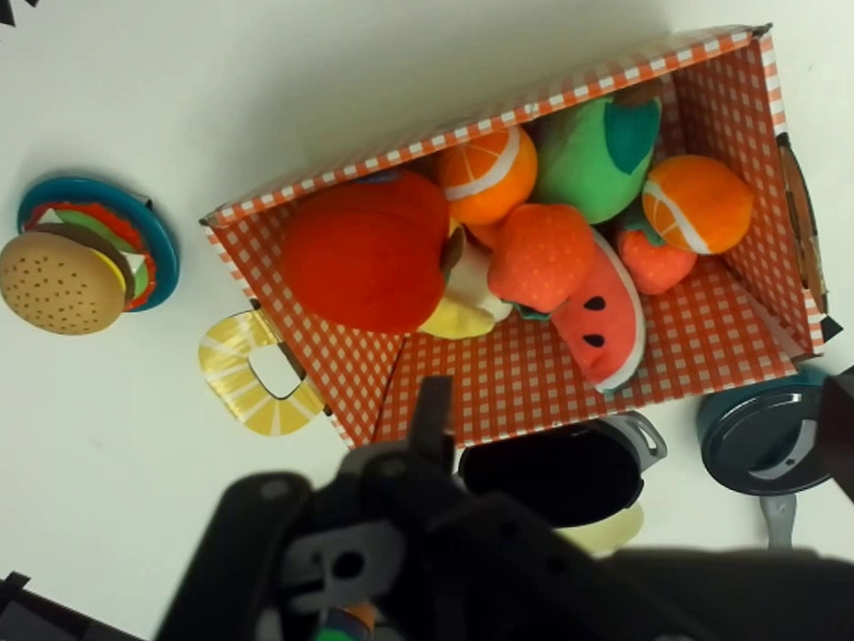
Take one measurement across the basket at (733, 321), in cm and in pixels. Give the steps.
Actual span ≈ 26.4 cm
Opposite edges: (263, 313), (804, 188)
Apparent span = sqrt((804 - 263)^2 + (313 - 188)^2) = 555 px
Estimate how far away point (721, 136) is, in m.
0.341
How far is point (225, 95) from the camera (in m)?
0.382
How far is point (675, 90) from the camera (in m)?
0.371
